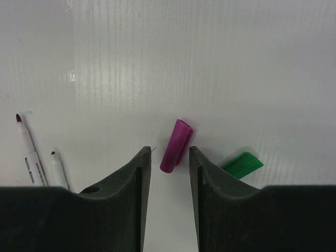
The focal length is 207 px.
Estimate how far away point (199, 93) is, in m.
0.148
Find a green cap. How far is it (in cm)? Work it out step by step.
Location: (241, 164)
Opposite edges: (237, 156), (247, 174)
Size in pixels = √((247 - 237)² + (174 - 156)²) = 21 px
Actual size ≈ 1.4 cm
Distance from the camera = focal length × actual size / size in pixels = 207 × 1.4 / 21 = 13.8 cm
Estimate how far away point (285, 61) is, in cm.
13.3
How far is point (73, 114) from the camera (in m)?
0.170
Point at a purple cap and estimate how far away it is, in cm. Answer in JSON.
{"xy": [176, 145], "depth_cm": 15.3}
